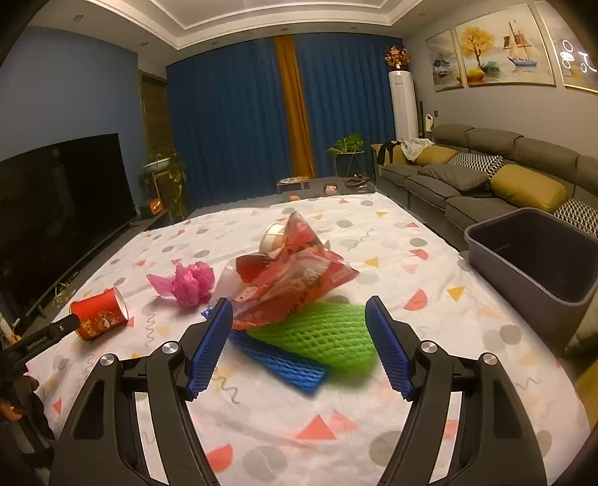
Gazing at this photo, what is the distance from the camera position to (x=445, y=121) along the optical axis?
2187mm

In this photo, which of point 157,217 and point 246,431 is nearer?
point 246,431

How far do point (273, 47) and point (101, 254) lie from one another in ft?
10.644

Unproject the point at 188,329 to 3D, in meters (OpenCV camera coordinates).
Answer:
(-0.045, 0.035, 0.084)

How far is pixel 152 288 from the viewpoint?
335mm

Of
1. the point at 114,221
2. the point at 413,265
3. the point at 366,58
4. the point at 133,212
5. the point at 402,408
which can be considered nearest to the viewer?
the point at 402,408

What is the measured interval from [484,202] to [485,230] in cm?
126.5

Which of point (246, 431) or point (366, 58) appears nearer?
point (246, 431)

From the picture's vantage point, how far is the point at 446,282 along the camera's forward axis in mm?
256

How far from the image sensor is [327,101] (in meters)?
2.763

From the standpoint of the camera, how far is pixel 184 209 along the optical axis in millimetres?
2381

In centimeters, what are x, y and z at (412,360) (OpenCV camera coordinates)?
(4.0, 4.1, 6.7)

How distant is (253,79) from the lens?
2.560 metres

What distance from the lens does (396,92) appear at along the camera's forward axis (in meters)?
2.490

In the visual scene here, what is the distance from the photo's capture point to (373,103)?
2771mm

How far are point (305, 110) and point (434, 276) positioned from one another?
3174 millimetres

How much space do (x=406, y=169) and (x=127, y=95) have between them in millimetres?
3082

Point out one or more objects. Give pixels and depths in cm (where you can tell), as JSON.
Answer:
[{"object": "red snack bag", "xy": [290, 273], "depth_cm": 19.4}, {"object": "TV", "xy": [55, 209]}, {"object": "pink crumpled wrapper", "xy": [191, 281], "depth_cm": 27.1}, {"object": "green foam net", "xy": [318, 335]}, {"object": "small paper cup", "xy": [273, 235], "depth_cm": 30.2}, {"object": "grey sofa", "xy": [486, 176], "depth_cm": 126.9}]
